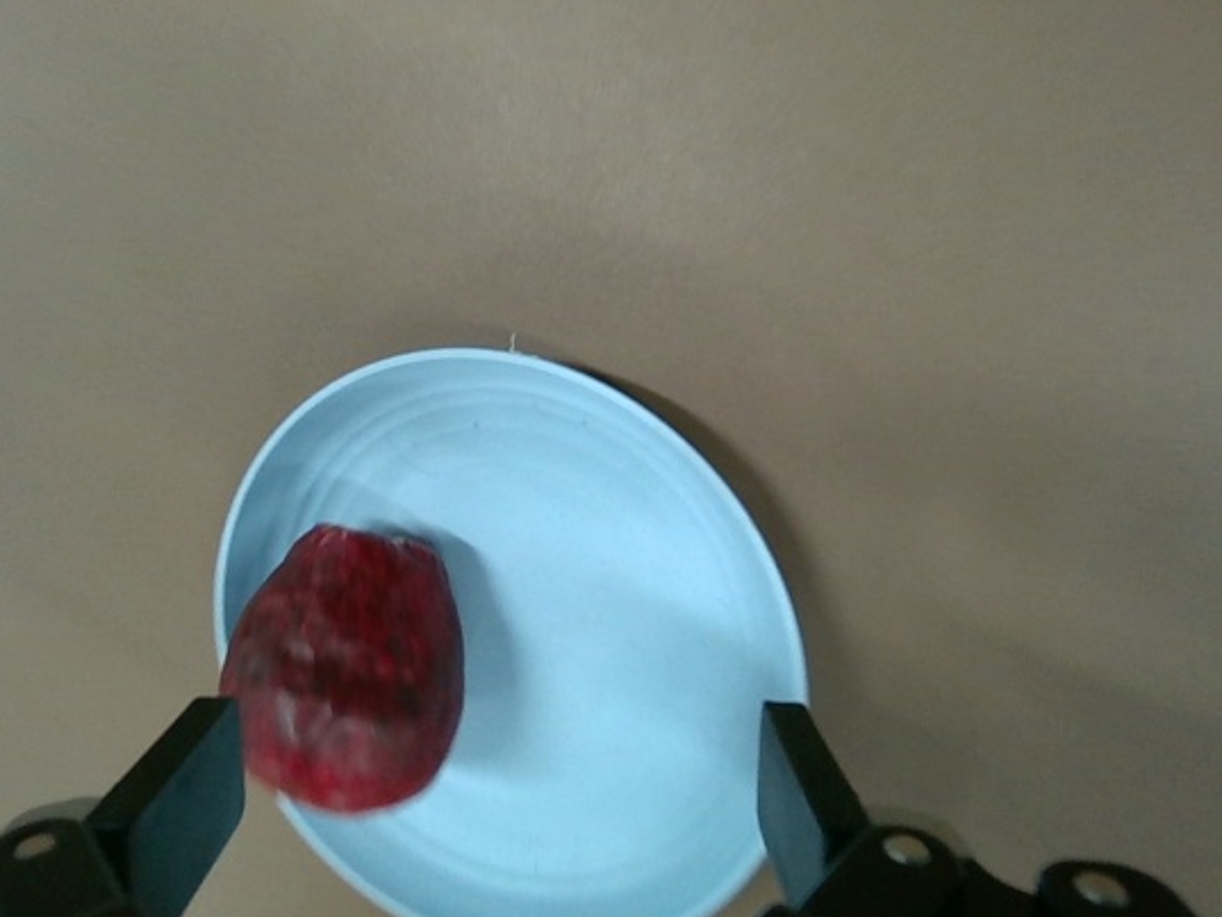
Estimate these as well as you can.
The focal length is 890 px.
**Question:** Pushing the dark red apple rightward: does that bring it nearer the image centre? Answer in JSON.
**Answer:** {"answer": "yes"}

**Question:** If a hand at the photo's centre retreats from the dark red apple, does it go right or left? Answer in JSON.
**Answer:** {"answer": "right"}

